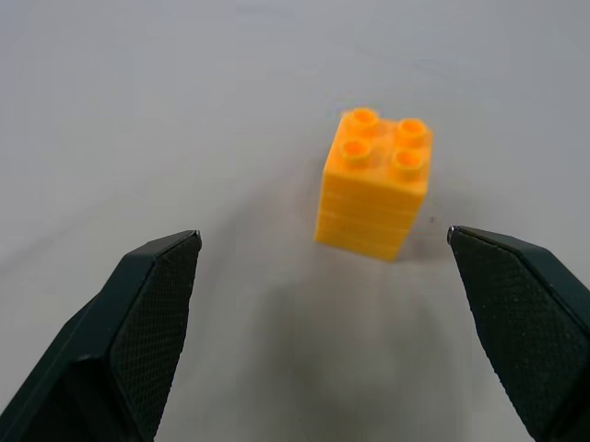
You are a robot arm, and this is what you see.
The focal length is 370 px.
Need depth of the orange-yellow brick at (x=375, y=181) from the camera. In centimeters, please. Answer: 11.4 cm.
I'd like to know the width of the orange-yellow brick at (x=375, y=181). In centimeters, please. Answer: 3.3 cm.
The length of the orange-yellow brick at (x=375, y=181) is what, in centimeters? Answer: 5.1 cm.
